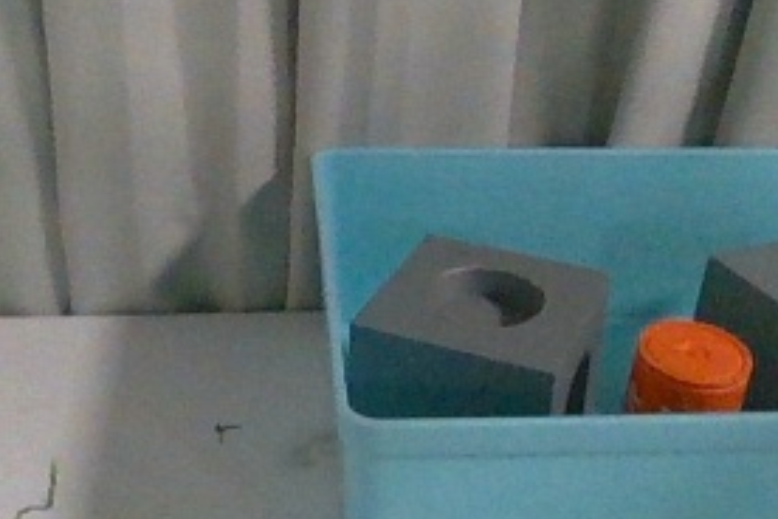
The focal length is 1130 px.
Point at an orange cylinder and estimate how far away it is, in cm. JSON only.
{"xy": [694, 368], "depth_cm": 44.6}
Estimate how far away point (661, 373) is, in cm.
44.7
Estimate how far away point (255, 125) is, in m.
0.567
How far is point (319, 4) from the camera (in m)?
0.524
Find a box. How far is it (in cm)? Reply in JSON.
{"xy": [596, 514], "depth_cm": 40.4}
